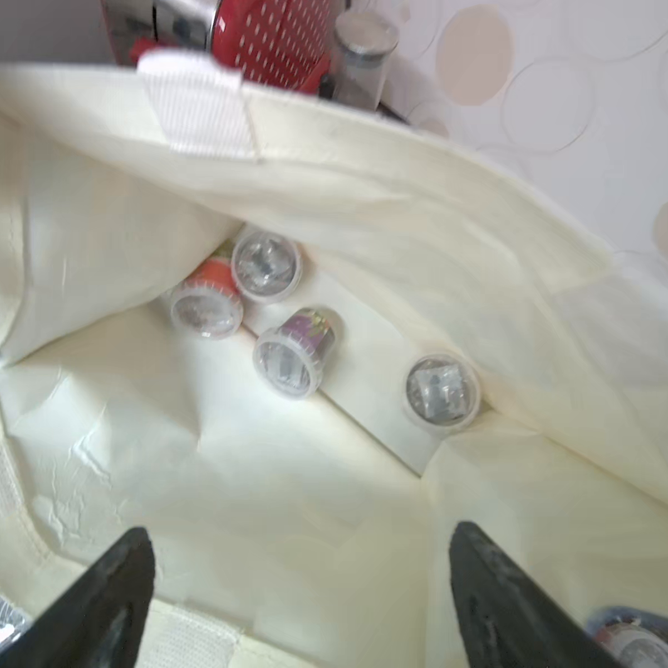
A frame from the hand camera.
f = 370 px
Seen from the wrist camera, the red label at (217, 274) is offset from the fingertips by 8.1 cm left.
The red label at (217, 274) lies ahead of the gripper tips, along the gripper axis, by 28.1 cm.
